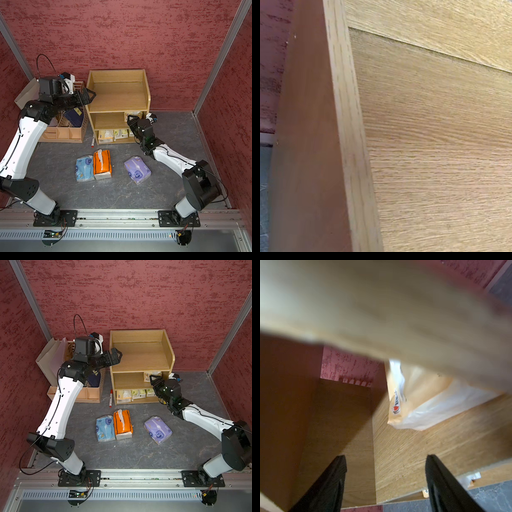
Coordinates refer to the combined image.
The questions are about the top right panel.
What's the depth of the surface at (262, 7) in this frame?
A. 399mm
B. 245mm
A
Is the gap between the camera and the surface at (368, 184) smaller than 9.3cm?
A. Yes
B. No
B
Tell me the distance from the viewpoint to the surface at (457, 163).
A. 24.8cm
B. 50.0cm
A
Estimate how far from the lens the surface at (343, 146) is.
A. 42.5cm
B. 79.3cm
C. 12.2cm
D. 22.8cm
C
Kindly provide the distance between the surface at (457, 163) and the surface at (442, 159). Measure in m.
0.015m.
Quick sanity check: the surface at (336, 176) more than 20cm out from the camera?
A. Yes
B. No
B
